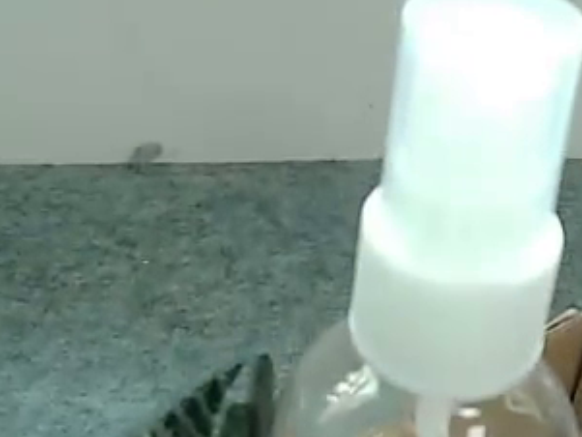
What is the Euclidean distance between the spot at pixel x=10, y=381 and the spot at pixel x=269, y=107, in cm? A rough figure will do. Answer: It's about 14cm.
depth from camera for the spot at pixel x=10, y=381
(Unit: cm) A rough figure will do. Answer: Its depth is about 24cm.
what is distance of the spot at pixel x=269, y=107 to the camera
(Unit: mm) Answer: 328mm.
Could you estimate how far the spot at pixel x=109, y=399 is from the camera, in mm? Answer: Approximately 235mm.
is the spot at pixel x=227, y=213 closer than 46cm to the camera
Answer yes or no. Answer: Yes
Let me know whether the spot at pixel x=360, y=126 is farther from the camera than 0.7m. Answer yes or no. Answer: No
